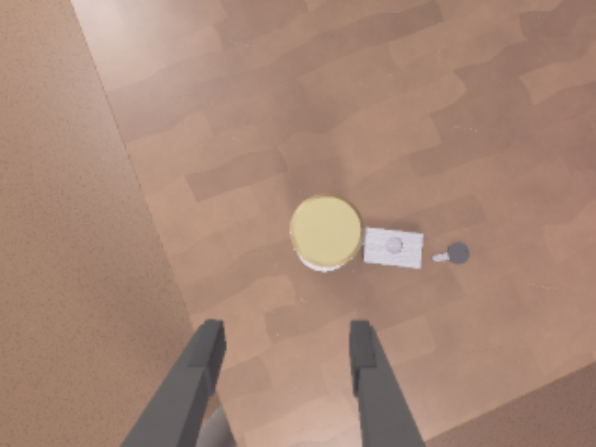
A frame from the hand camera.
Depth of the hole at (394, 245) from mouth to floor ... 7 millimetres
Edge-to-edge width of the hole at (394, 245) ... 20 millimetres
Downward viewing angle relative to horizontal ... 81°
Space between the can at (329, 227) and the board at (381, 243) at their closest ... 14 millimetres
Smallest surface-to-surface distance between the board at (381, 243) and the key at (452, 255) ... 16 millimetres
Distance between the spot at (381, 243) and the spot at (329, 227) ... 126 millimetres
